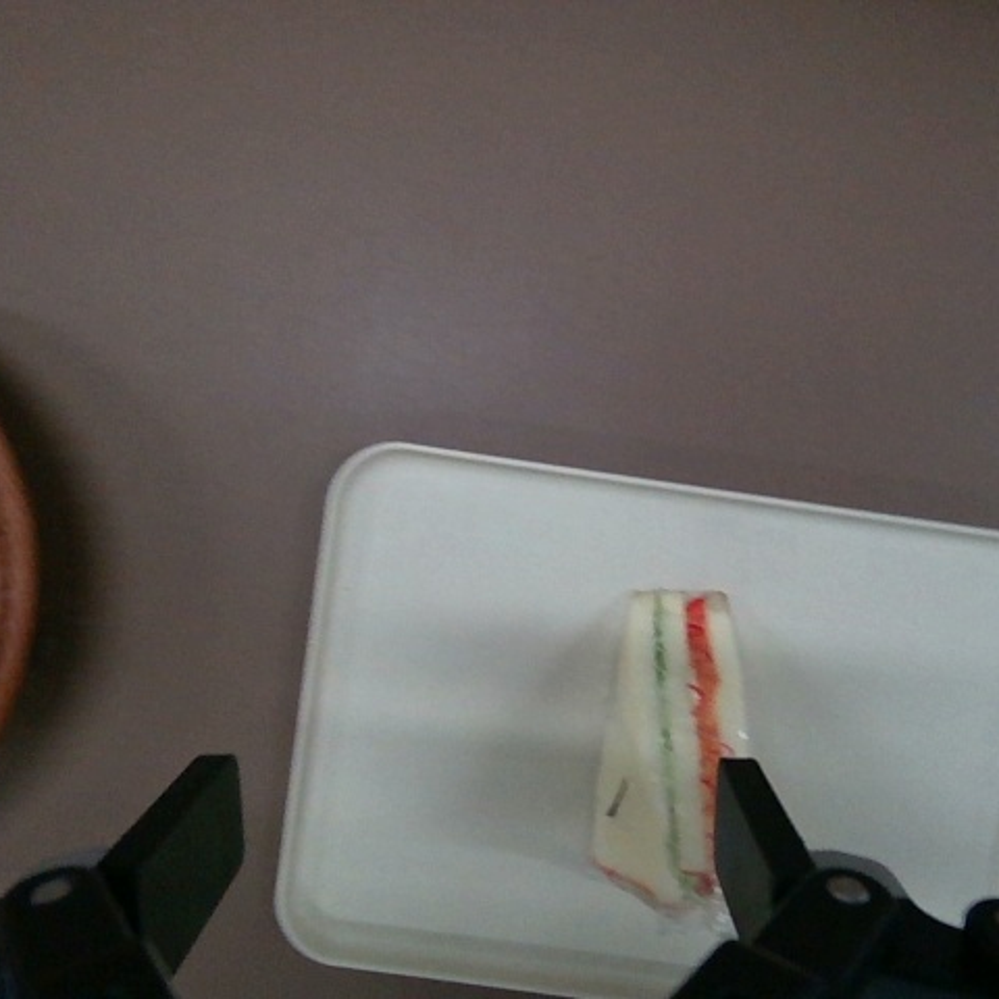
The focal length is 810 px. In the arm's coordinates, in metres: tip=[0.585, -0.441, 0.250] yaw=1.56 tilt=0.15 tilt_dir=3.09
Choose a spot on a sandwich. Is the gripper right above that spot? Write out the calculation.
Sandwich: at (669, 750)
Going straight down, the gripper lands at: (515, 608)
Error right in the image ~ 0.077 m
Error up in the image ~ -0.071 m
Image right, in the arm's axes = (cos(yaw), sin(yaw)) = (cos(1.56), sin(1.56)) = (0.011, 1.000)
Image up, in the arm's axes = (-sin(yaw), cos(yaw)) = (-1.000, 0.011)
Move = error right * image right + error up * image up = 0.077 * (0.011, 1.000) + (-0.071) * (-1.000, 0.011) = (0.072, 0.076) m
Target = tip + move = (0.585, -0.441) + (0.072, 0.076) = (0.657, -0.365) m
Length of the move = sqrt(0.072**2 + 0.076**2) = 0.105 m
Lined up (within 0.02 m)? 0.105 >= 0.02, so no
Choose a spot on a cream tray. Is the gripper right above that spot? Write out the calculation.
Cream tray: at (477, 625)
Going straight down, the gripper lands at: (515, 608)
Error right in the image ~ -0.019 m
Error up in the image ~ -0.008 m
Image right, in the arm's axes = (cos(yaw), sin(yaw)) = (cos(1.56), sin(1.56)) = (0.011, 1.000)
Image up, in the arm's axes = (-sin(yaw), cos(yaw)) = (-1.000, 0.011)
Move = error right * image right + error up * image up = -0.019 * (0.011, 1.000) + (-0.008) * (-1.000, 0.011) = (0.008, -0.019) m
Target = tip + move = (0.585, -0.441) + (0.008, -0.019) = (0.593, -0.460) m
Length of the move = sqrt(0.008**2 + (-0.019)**2) = 0.021 m
Lined up (within 0.02 m)? 0.021 >= 0.02, so no
